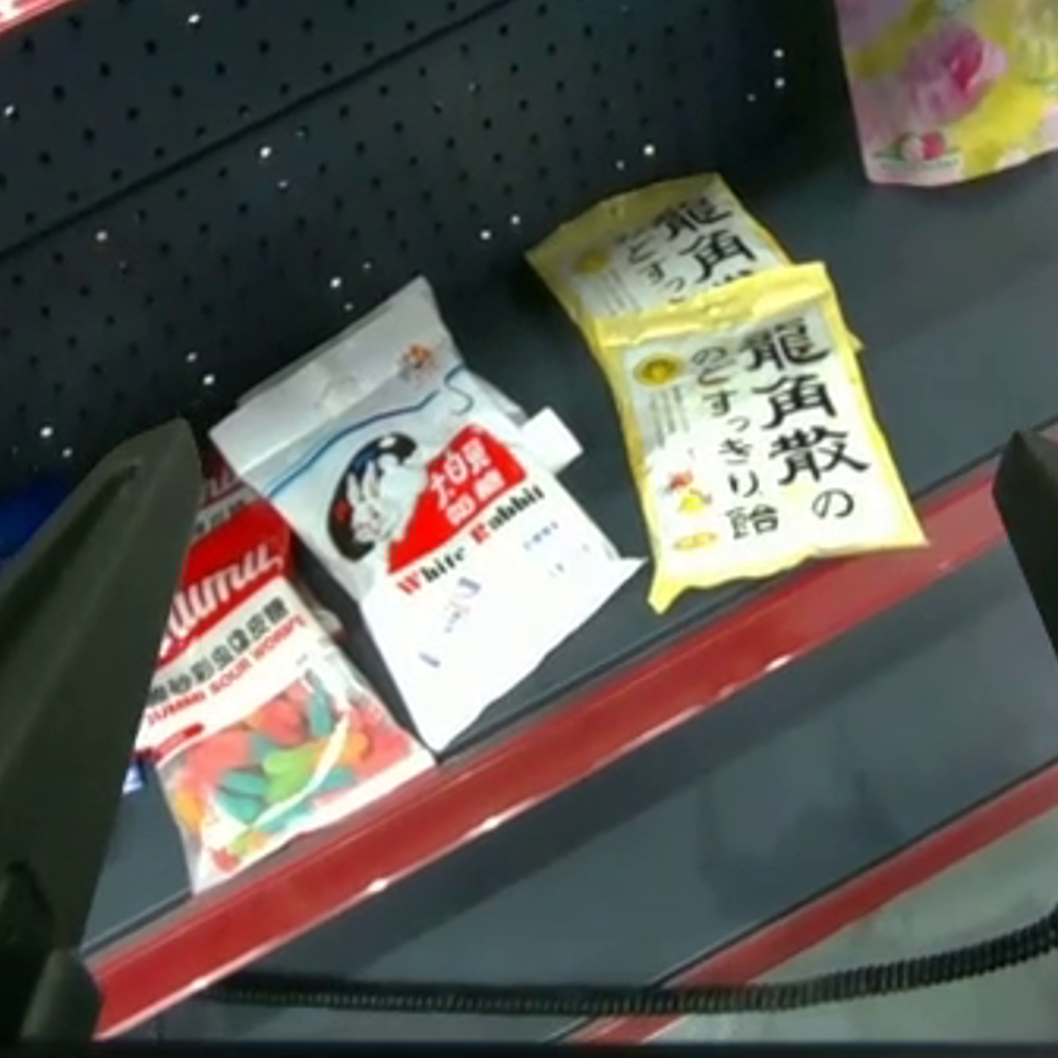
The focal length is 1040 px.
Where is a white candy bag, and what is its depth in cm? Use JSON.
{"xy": [379, 445], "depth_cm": 55.0}
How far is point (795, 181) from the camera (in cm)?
65.3
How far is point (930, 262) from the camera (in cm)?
59.8
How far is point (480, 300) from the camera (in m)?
0.66
